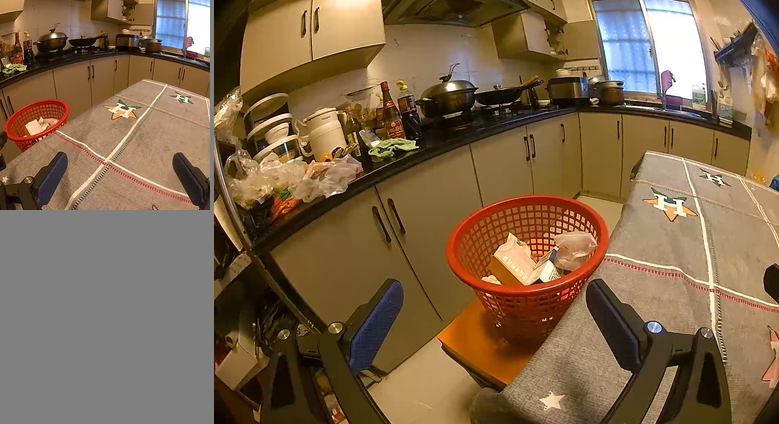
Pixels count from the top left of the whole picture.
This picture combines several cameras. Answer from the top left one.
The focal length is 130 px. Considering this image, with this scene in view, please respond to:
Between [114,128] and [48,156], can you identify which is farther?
[114,128]

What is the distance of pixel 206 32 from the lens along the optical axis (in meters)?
1.266

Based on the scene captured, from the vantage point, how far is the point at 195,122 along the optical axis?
302 millimetres

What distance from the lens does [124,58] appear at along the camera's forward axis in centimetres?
156.4

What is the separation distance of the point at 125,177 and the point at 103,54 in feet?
4.012

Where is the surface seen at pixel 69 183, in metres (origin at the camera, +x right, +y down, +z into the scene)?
(-0.058, 0.118, 0.164)

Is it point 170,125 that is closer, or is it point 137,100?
point 170,125

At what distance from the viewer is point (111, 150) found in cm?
22.9

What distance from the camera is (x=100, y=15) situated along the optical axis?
4.720 ft

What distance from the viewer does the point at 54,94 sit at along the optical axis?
0.920 metres

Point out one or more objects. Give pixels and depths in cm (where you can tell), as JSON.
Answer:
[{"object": "red mesh basket", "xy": [19, 118]}, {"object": "grey tablecloth", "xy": [164, 138], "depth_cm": 25.1}]

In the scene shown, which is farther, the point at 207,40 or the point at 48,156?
the point at 207,40

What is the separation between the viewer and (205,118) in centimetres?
31.4

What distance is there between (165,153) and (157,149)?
0.069 feet

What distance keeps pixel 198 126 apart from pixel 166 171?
197 millimetres

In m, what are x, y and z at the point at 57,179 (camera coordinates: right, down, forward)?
(-0.038, 0.056, 0.081)

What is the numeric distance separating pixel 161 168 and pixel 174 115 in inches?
8.01

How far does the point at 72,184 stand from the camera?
0.531ft
